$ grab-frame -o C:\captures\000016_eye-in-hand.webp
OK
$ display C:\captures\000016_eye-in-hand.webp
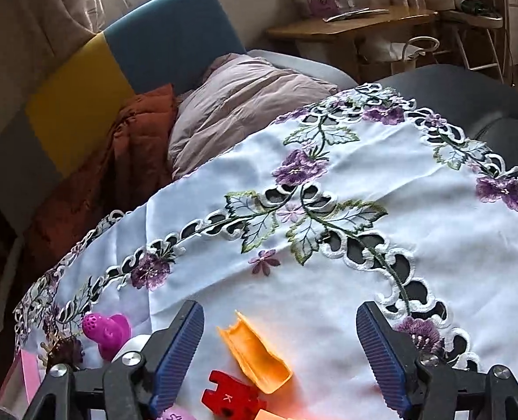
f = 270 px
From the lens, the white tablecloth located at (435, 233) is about 7.6 inches away.
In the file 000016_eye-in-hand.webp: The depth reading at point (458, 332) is 5.3 inches.
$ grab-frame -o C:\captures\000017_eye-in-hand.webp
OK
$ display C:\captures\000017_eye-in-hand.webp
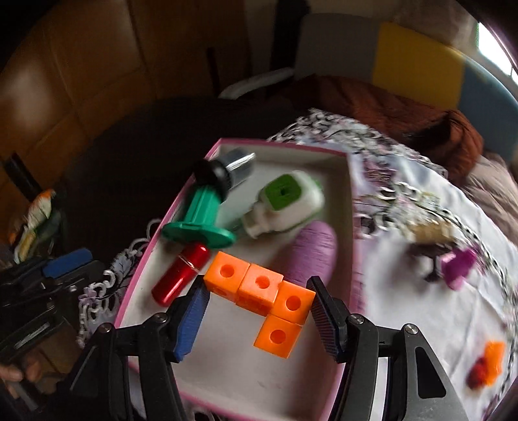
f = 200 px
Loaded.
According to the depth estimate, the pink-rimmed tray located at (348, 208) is 7.6 inches from the camera.
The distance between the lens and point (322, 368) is 5.0 inches.
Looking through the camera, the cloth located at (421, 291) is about 6.2 inches away.
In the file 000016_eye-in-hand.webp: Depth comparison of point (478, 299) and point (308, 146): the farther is point (308, 146).
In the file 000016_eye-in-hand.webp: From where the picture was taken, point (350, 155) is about 11.5 inches away.
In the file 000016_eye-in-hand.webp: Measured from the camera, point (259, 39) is 40.2 inches away.
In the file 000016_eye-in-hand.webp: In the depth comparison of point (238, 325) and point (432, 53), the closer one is point (238, 325).
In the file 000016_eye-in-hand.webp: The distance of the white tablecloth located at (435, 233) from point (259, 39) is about 45.1 inches.
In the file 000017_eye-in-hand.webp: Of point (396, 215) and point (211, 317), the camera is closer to point (211, 317).
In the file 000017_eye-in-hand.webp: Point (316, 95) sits 21.3 inches from the camera.
